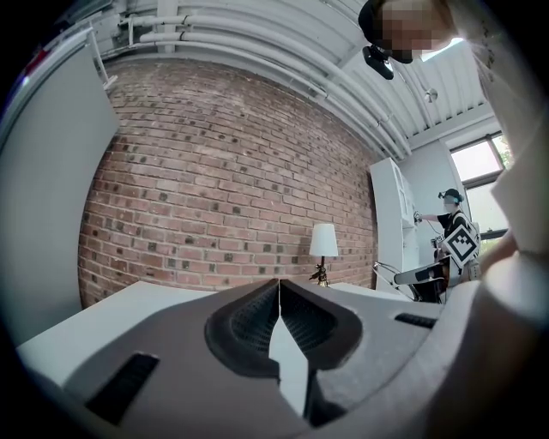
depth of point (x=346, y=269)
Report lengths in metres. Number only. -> 0.900
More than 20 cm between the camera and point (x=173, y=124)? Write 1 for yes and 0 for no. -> 1
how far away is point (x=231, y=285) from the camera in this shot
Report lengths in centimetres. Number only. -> 55.9
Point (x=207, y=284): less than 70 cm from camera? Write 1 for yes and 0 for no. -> 1
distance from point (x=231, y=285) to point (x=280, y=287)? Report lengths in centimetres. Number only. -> 57.3
